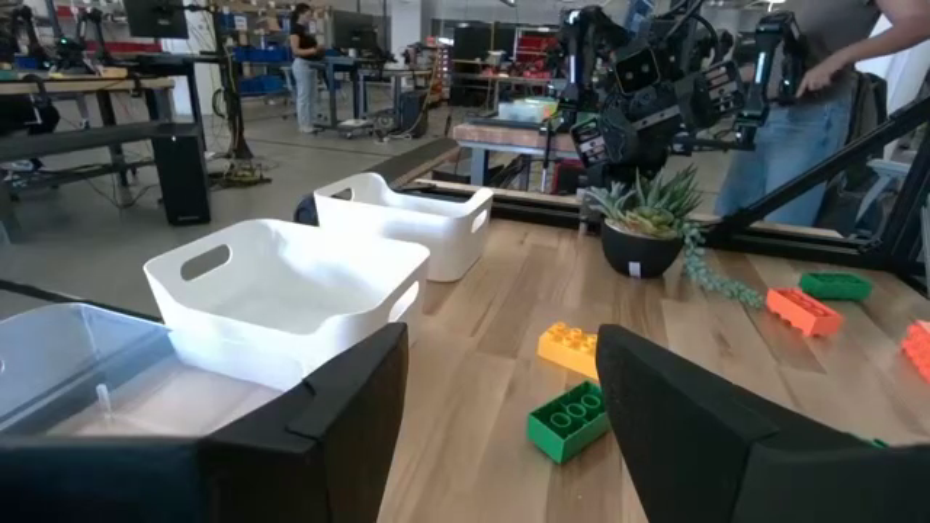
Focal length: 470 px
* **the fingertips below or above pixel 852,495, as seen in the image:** above
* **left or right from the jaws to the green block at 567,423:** right
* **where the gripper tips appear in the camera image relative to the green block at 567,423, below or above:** above
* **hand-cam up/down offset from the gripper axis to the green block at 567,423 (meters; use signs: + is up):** -0.149
